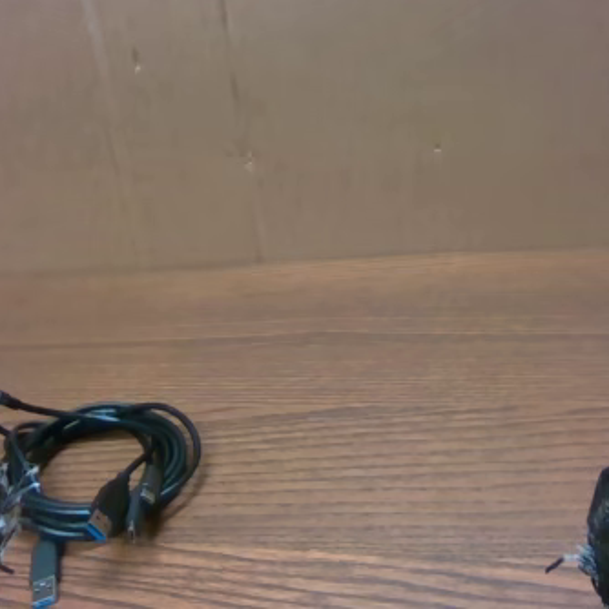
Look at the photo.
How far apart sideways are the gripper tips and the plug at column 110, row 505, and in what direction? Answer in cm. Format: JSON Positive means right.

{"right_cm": -10.7}

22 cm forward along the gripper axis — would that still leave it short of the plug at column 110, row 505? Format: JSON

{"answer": false}

